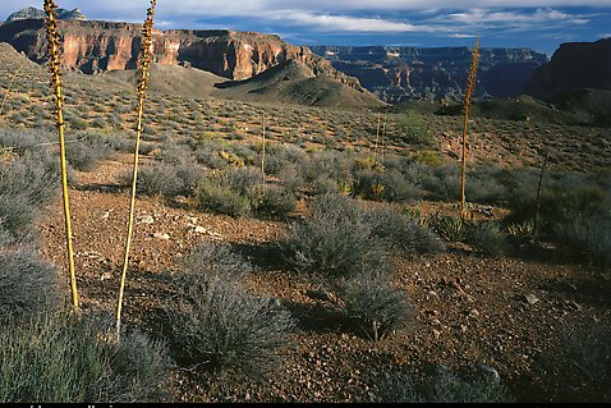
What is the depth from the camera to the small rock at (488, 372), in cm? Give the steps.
Edge pixels: (477, 366), (500, 377)
Physical size across the line of sight ≈ 20.7 cm
Apparent size = √((500 - 477)² + (377 - 366)²) = 25 px
Focal length ≈ 380 px
Depth = focal length · physical size / apparent size = 380 · 20.7 / 25 = 314.6 cm
